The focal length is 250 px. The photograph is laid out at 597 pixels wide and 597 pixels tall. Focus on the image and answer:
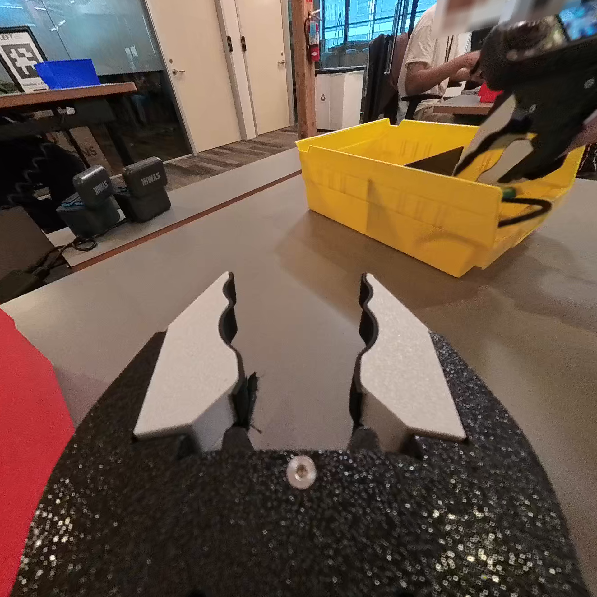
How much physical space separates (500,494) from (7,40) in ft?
8.999

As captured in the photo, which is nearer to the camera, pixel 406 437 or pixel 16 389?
pixel 406 437

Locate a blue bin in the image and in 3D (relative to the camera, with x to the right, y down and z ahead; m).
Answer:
(66, 72), at (-1.174, -1.141, 1.267)

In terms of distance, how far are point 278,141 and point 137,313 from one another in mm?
4441

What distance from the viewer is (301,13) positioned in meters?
2.620

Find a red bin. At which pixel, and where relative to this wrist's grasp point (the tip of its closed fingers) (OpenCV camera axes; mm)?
[25,404], offset (-151, 74, -13)

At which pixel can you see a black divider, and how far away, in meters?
(436, 163), 0.361 meters

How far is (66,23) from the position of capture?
2.368 meters

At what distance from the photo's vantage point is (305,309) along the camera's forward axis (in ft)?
0.857

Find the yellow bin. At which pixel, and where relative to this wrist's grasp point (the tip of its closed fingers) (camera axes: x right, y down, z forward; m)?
(404,200), offset (0.116, -0.093, 0.124)

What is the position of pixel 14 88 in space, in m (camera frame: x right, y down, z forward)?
(-2.009, -1.484, 1.769)

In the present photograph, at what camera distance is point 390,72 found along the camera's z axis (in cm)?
146.0

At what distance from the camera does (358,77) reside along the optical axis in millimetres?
3744

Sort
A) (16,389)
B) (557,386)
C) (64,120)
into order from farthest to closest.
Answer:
(64,120)
(557,386)
(16,389)

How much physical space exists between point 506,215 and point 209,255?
0.410 metres

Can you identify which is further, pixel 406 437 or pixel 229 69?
pixel 229 69

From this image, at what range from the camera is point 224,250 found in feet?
1.167

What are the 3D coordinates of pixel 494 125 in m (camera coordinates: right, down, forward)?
(0.221, -0.195, 0.282)

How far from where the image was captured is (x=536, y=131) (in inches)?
9.33

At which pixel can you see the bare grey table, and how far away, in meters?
(145, 300), 0.289 meters

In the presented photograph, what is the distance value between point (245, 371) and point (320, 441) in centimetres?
8.2

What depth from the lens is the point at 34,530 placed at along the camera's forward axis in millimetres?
45

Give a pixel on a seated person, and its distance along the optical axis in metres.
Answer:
(429, 61), 1.464 metres
